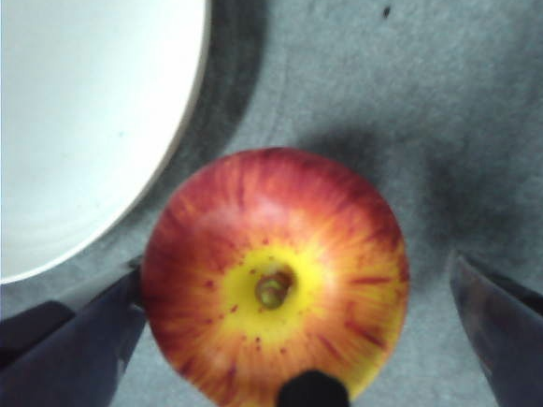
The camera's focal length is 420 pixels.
Projected onto the approach axis, the distance from the fingertips to the plate seen at (85, 98) comes to 65 mm.
Distance from the fingertips to the apple seen at (276, 277): 36 mm.
Pointing the TCP at the plate seen at (85, 98) means moving it in the image up.
The side of the gripper that the plate seen at (85, 98) is on is the left.
